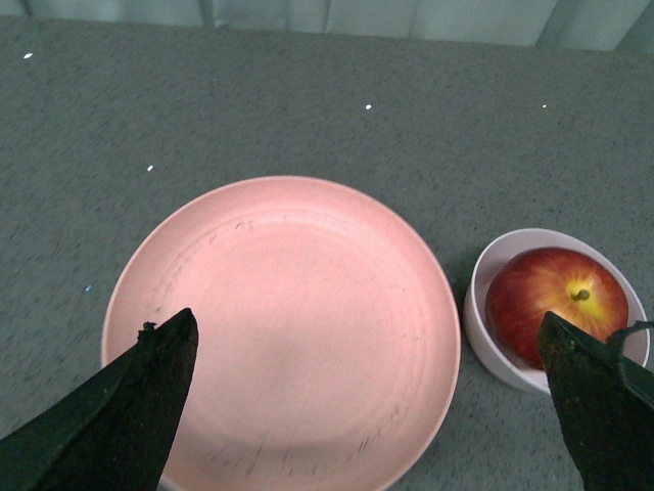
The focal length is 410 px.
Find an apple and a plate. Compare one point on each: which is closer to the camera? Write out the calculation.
Apple: pixel (557, 297), depth: about 23.4 cm
Plate: pixel (281, 327), depth: about 27.8 cm
Compare the depths: 23.4 < 27.8
Closer to the camera: apple
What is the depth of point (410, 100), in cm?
42.5
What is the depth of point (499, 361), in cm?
24.8
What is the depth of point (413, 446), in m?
0.233
